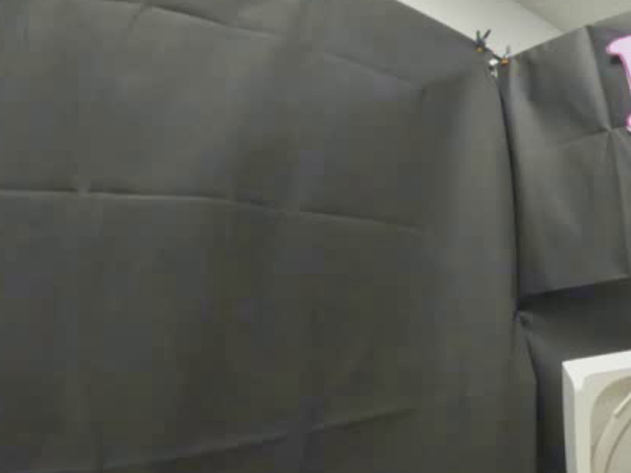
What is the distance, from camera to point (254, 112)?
2.894 ft

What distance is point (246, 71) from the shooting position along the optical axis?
0.897m

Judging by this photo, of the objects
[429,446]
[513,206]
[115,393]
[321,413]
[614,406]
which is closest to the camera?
[614,406]

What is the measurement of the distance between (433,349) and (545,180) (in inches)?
22.89

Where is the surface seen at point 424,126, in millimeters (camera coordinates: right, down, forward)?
(242, -300, 1135)

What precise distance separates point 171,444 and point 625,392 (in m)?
0.597

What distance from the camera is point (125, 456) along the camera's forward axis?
1.945 feet

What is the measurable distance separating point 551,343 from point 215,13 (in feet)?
3.623

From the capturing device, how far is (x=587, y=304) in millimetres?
934

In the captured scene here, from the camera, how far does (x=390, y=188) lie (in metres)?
1.014

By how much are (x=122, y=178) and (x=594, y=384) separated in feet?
2.281

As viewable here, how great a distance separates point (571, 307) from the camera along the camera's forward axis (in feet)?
3.174

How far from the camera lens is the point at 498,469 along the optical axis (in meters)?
0.905

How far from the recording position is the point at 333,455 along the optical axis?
75.3 centimetres

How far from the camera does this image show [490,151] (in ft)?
4.108

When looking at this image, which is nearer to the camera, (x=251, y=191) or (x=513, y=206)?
(x=251, y=191)

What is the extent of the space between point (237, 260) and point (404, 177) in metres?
0.447

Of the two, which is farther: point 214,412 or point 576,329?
point 576,329

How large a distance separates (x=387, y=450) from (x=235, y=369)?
0.332m

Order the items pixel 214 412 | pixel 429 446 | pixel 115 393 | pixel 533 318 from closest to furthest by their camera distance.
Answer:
pixel 115 393, pixel 214 412, pixel 429 446, pixel 533 318

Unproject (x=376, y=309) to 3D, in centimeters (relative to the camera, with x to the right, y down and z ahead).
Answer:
(11.3, 15.3, 90.0)

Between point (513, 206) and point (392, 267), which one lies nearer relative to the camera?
point (392, 267)

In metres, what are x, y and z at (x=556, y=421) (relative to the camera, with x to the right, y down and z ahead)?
(0.521, 0.475, 0.926)
